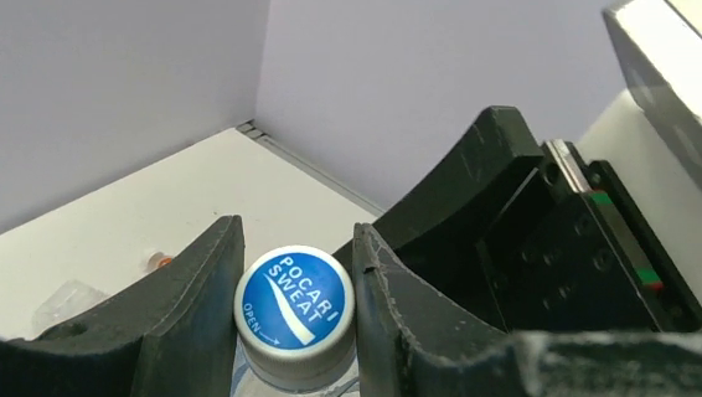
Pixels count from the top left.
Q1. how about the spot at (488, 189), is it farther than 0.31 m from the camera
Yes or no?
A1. no

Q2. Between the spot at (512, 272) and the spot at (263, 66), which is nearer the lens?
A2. the spot at (512, 272)

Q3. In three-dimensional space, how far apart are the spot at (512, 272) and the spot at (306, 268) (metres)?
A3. 0.070 m

